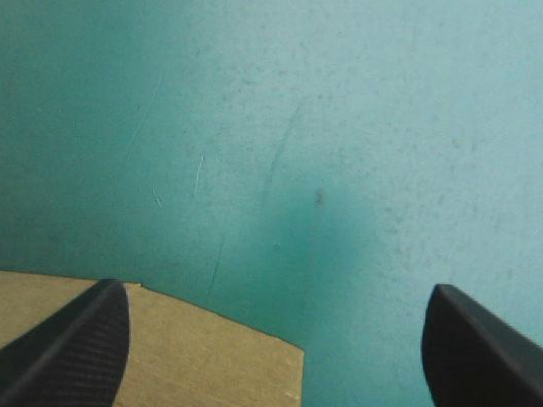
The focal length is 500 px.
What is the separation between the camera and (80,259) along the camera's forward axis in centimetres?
29.8

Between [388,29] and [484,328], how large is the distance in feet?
0.726

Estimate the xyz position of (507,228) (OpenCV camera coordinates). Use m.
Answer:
(0.129, 0.014, 0.277)

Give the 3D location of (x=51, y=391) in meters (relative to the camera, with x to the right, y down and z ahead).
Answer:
(-0.037, 0.031, 0.085)

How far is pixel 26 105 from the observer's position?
0.974ft

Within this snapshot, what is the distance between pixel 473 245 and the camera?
27.9cm

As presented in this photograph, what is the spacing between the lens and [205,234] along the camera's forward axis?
0.292 m

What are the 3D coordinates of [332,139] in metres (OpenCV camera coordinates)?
(0.035, -0.036, 0.284)

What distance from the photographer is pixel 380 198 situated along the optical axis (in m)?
0.283

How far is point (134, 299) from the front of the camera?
28.2cm

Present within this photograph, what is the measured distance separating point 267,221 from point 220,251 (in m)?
0.032

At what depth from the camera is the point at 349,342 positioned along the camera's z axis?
0.938 ft

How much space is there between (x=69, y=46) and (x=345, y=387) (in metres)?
0.253

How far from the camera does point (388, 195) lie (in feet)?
0.926

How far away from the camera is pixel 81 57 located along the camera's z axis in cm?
29.4

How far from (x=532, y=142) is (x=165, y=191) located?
20.6cm

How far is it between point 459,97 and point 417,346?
0.459 feet

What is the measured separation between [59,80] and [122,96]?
1.53 inches
